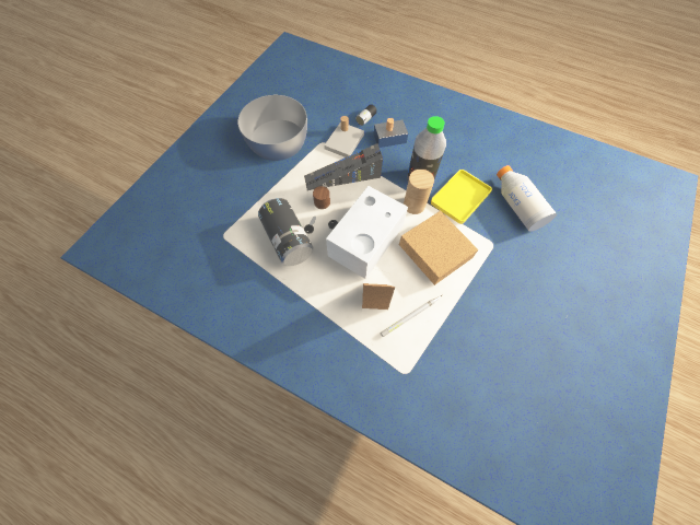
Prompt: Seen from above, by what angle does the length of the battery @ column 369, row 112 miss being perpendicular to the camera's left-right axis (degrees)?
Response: 39 deg

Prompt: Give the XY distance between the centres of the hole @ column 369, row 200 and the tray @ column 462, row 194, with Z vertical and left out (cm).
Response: 20.9 centimetres

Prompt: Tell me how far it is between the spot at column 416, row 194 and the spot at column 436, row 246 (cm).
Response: 10.9 centimetres

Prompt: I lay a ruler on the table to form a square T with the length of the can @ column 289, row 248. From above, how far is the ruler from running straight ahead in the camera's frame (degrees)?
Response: 62 deg

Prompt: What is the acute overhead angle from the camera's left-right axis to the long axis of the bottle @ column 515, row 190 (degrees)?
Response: 67 deg

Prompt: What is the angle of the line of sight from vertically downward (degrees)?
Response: 26 deg

